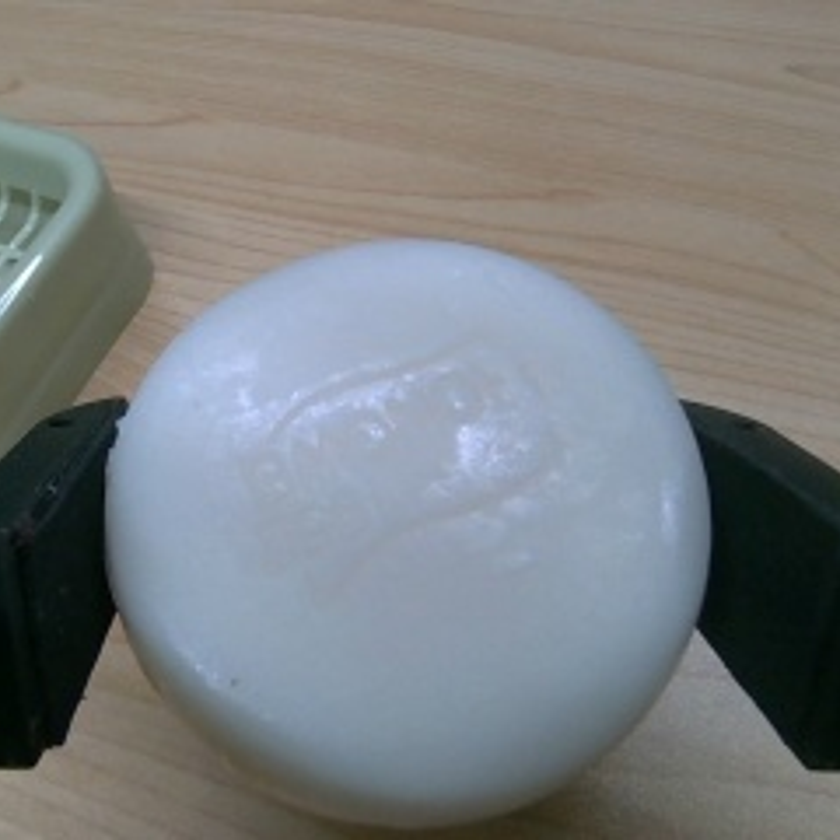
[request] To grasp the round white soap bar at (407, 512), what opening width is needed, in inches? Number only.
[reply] 2.5
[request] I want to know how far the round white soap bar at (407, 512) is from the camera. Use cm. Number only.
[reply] 7.6
